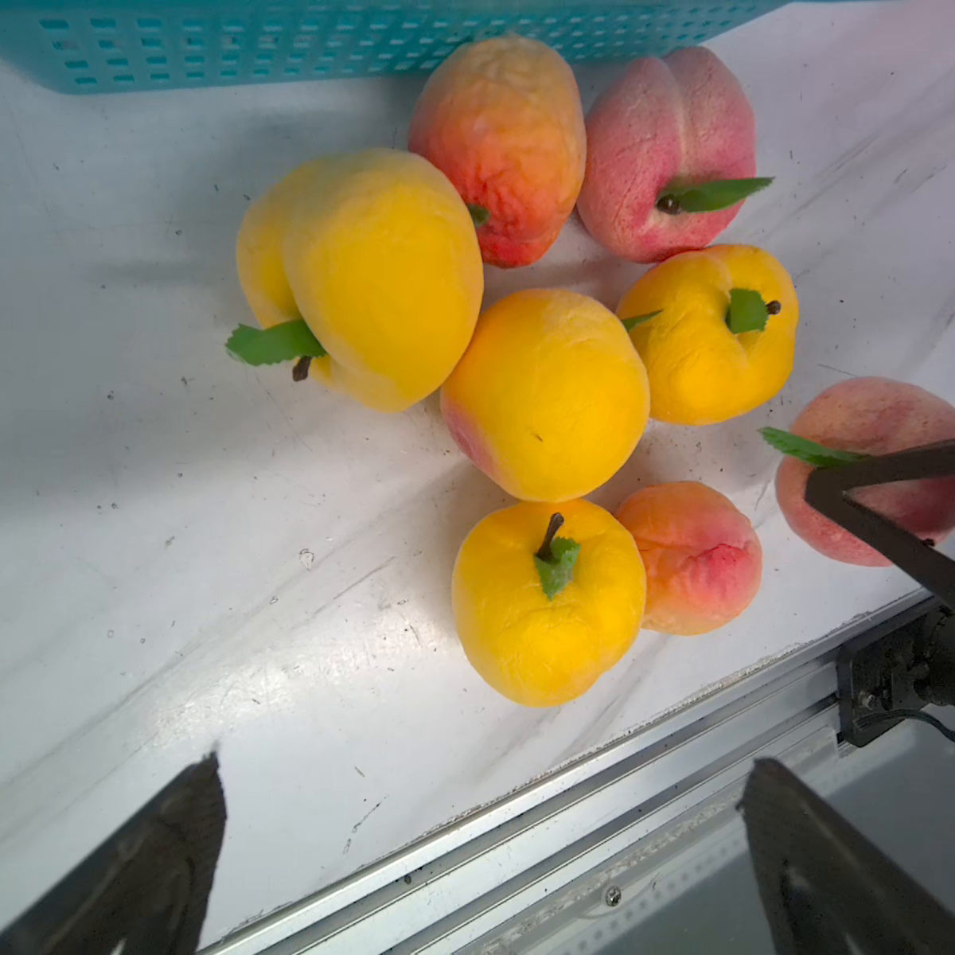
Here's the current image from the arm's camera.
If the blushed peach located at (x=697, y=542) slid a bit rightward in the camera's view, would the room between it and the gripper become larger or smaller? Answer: larger
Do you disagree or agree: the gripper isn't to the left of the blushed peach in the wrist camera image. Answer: disagree
